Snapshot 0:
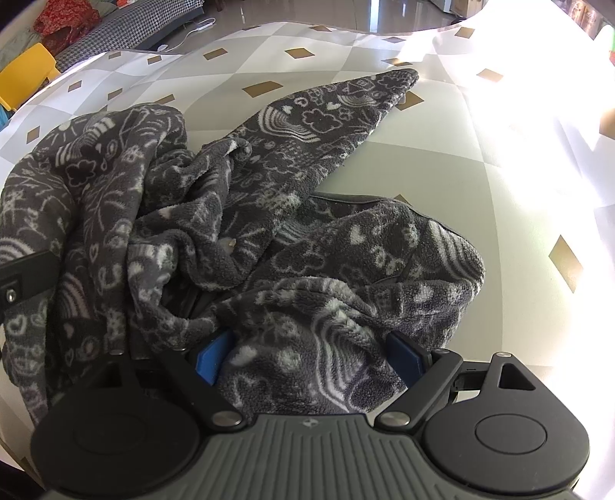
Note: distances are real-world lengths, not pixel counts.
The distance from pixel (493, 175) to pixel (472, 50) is 0.43 m.
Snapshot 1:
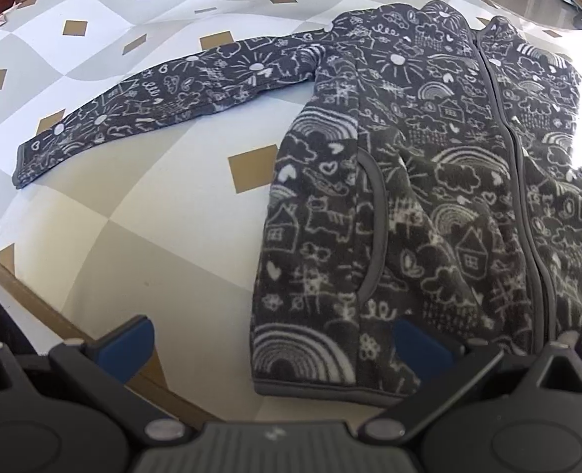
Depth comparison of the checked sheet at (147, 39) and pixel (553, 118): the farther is the checked sheet at (147, 39).
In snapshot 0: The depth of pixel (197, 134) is 0.28 m.
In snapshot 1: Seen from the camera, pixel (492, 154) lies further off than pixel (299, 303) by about 0.06 m.
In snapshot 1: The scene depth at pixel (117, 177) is 0.29 m.
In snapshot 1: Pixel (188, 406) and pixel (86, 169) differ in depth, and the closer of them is pixel (188, 406).
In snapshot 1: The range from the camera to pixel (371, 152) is 0.25 m.
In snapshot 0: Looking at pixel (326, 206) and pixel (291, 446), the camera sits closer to pixel (291, 446).
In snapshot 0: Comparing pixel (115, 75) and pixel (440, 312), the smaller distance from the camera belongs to pixel (440, 312).
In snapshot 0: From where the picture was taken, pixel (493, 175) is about 0.22 m away.
